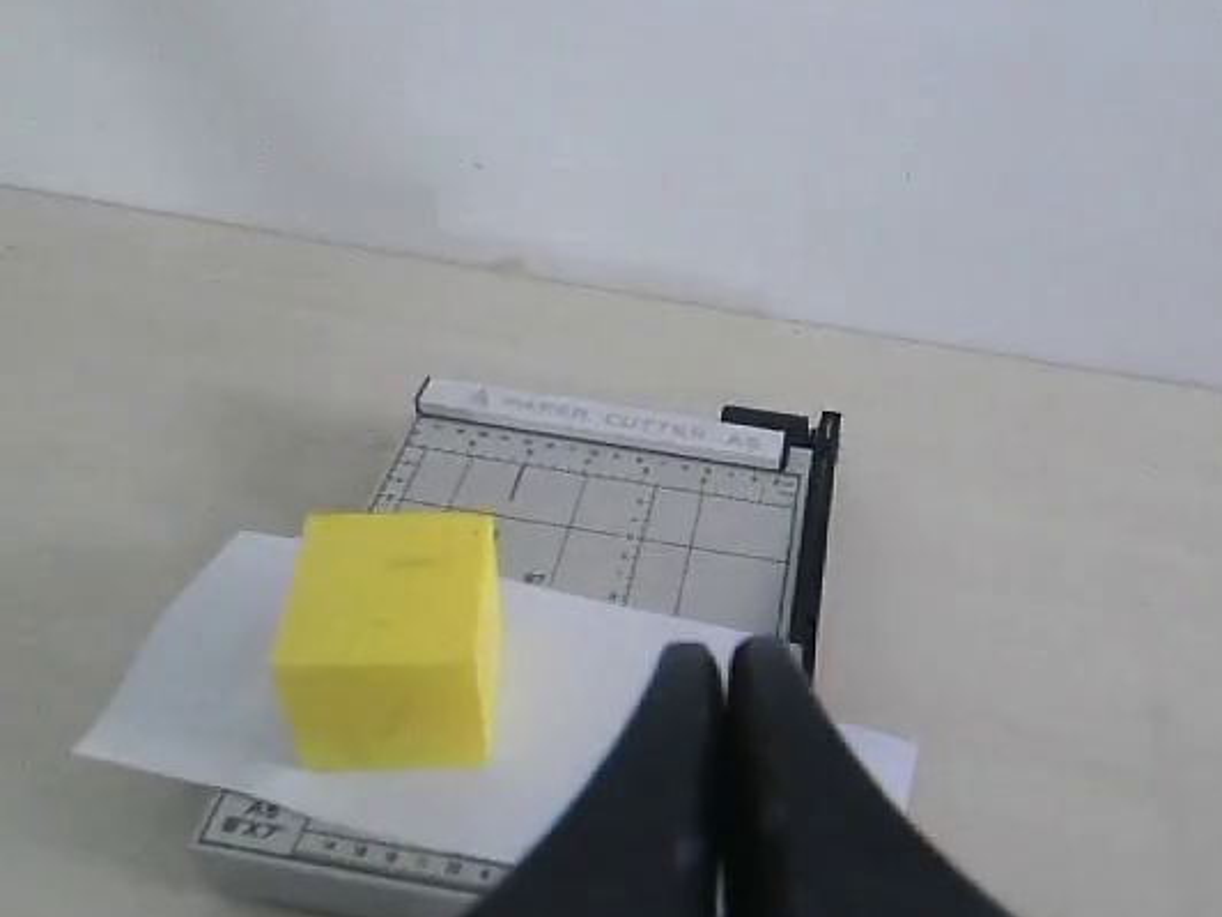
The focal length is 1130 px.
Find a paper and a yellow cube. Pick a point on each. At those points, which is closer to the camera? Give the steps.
Paper: pixel (196, 713), depth ≈ 38.8 cm
Yellow cube: pixel (384, 663), depth ≈ 33.7 cm
Compare the depths: 33.7 < 38.8
Closer: yellow cube
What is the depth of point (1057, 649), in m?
0.475
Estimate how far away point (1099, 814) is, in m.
0.421
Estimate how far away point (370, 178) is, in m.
0.617
